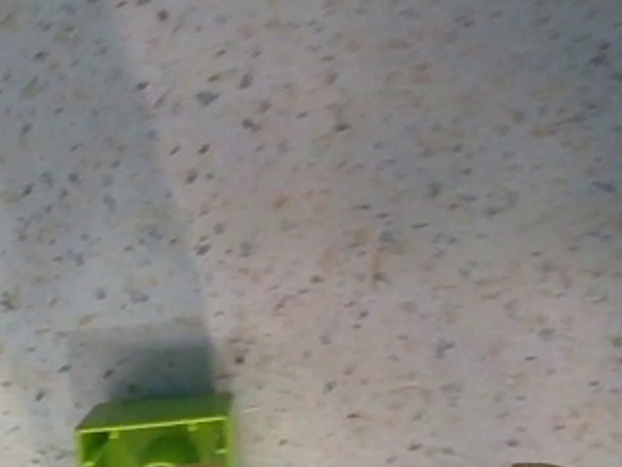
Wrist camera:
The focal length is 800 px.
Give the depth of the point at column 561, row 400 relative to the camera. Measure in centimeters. 19.2
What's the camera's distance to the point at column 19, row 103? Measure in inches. 7.3
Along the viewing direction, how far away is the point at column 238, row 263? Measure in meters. 0.188
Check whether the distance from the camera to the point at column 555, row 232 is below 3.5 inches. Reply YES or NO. NO
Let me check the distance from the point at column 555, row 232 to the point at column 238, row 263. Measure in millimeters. 76
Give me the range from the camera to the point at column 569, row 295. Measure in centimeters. 19.1
